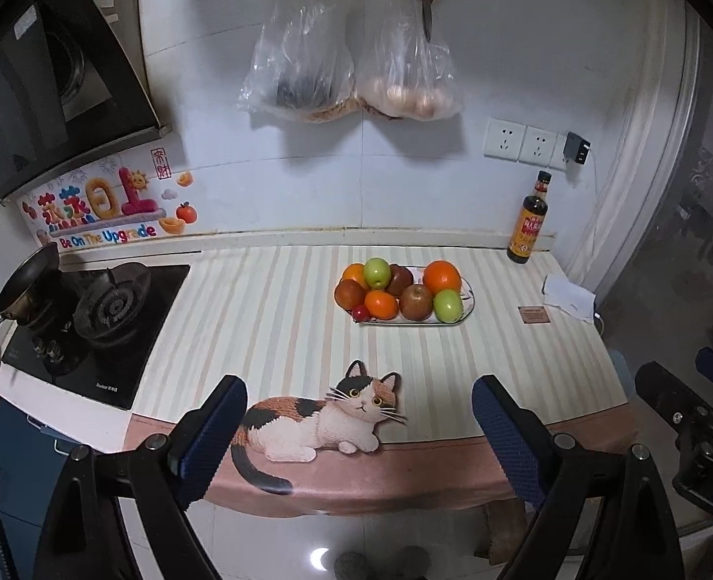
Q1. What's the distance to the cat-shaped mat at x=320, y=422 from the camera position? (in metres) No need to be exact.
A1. 0.44 m

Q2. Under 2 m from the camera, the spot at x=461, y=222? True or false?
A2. True

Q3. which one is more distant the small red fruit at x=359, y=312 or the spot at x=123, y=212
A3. The spot at x=123, y=212

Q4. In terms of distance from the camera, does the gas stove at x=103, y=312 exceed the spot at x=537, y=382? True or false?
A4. True

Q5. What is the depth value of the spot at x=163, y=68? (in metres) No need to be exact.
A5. 0.40 m

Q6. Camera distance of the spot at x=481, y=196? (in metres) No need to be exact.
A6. 0.66 m

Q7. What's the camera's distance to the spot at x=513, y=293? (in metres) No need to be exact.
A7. 0.64 m

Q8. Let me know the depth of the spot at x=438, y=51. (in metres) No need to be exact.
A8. 0.37 m

